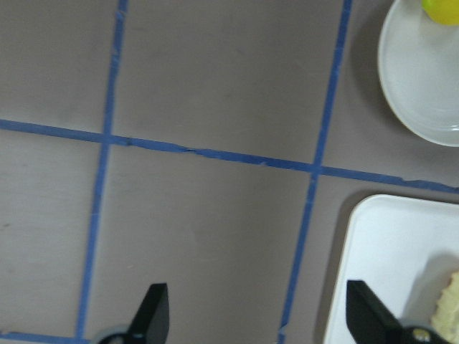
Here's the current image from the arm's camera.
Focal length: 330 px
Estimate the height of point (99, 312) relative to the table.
about 0 millimeters
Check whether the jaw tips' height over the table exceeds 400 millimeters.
nope
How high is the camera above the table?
about 373 millimeters
